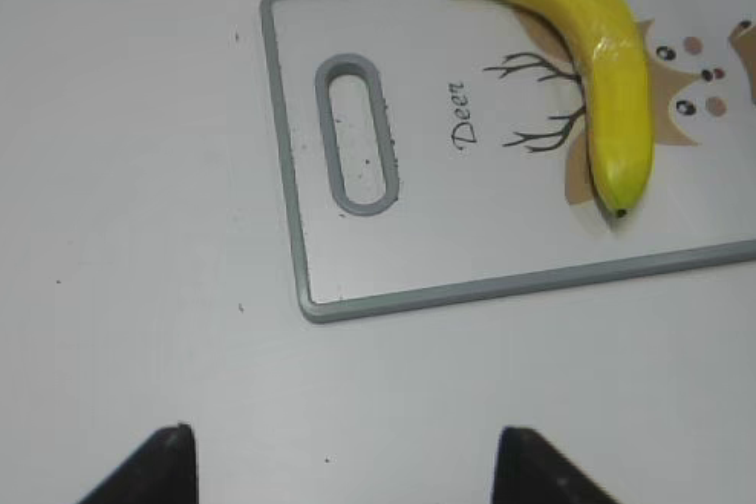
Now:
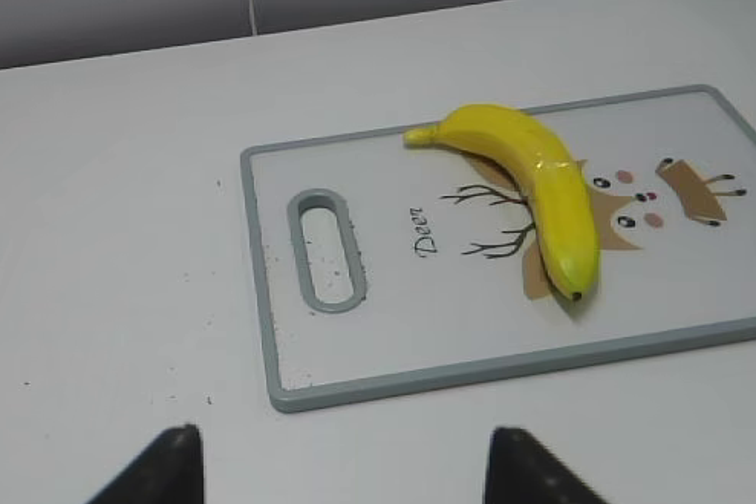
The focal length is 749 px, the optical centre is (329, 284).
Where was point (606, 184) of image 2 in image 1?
[671, 55]
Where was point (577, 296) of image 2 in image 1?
[621, 213]
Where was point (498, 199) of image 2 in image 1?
[548, 73]
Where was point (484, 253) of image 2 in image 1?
[527, 145]
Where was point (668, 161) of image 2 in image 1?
[745, 25]
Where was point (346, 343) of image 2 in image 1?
[377, 251]
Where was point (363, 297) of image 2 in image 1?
[395, 198]
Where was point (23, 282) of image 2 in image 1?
[40, 165]
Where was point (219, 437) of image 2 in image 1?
[251, 349]
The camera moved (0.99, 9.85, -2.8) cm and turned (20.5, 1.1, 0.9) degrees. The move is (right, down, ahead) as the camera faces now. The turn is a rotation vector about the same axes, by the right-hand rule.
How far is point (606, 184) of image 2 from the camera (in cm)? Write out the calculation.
In image 1: (671, 55)
Lens distortion: small
With the camera's turn undone = (671, 55) rotated by (-20.5, -1.1, -0.9) degrees = (638, 326)
Parallax in y = 326 - 184 = 142 px
Pixels from centre = 326 - 284 = 42 px
Depth = (focal length × move down - pixels from centre × move ahead) / parallax = (749 × 9.85 - 42 × (-2.8)) / 142 = (7377.65 - (-117.6)) / 142 = 7495.25 / 142 = 52.8 cm
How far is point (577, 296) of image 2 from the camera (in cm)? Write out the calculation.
In image 1: (621, 213)
Lens distortion: small
With the camera's turn undone = (621, 213) rotated by (-20.5, -1.1, -0.9) degrees = (614, 481)
Parallax in y = 481 - 296 = 185 px
Pixels from centre = 481 - 284 = 197 px
Depth = (focal length × move down - pixels from centre × move ahead) / parallax = (749 × 9.85 - 197 × (-2.8)) / 185 = (7377.65 - (-551.6)) / 185 = 7929.25 / 185 = 42.9 cm
